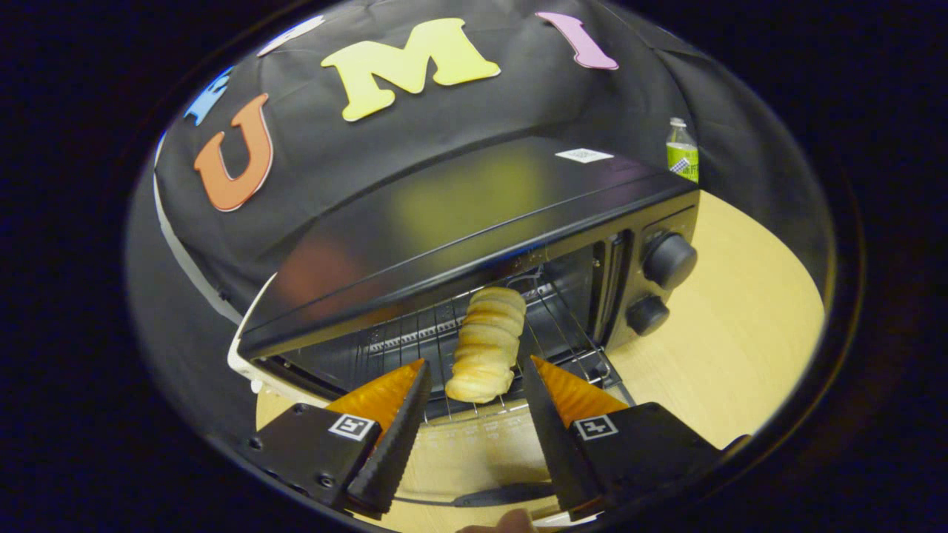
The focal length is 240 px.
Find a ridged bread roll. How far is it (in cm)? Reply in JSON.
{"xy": [485, 351], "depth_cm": 14.3}
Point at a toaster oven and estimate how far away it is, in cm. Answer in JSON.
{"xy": [475, 244], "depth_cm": 9.0}
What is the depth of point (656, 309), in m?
0.13
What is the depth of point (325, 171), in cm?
35.9
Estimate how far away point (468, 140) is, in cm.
39.8
